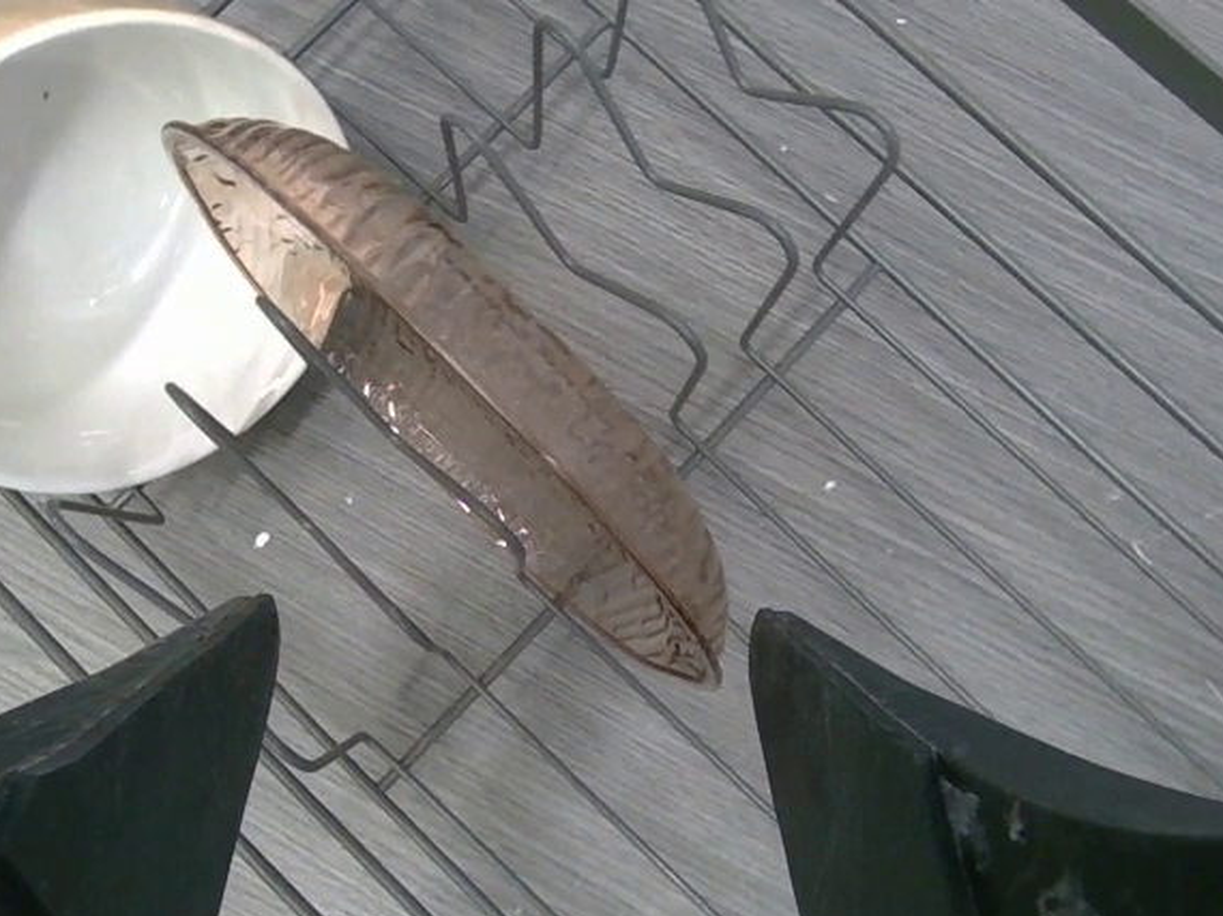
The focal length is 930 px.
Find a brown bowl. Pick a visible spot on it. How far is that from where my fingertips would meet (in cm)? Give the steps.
Where the fingertips would meet: pixel (505, 623), depth ≈ 14.9 cm
Brown bowl: pixel (464, 352), depth ≈ 13.6 cm
Forward = object depth − fingertip depth = 13.6 − 14.9 = -1.3 cm
Right of the fingertips ≈ -0.6 cm
Down from the fingertips ≈ -4.1 cm
Straight-line distance = √(forward² + right² + down²) = √((-1.3)² + (-0.6)² + (-4.1)²) = 4.3 cm
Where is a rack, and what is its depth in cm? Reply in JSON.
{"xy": [850, 299], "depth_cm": 26.2}
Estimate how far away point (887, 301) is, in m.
0.288
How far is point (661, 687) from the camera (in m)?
0.279
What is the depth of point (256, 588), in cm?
28.4
